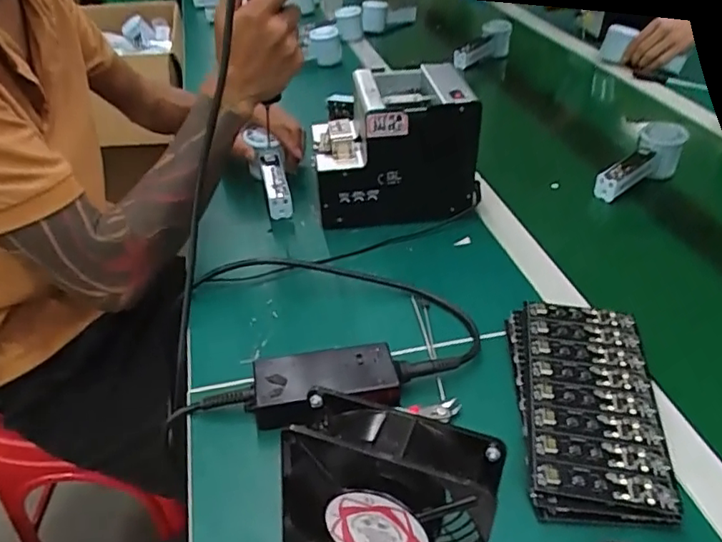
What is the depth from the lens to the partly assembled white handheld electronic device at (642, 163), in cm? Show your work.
Edges: (674, 122), (610, 203)
Physical size across the view ≈ 13.2 cm
Apparent size = √((674 - 610)² + (203 - 122)²) = 103 px
Focal length ≈ 570 px
Distance from the camera = focal length · physical size / apparent size = 570 · 13.2 / 103 = 73.0 cm
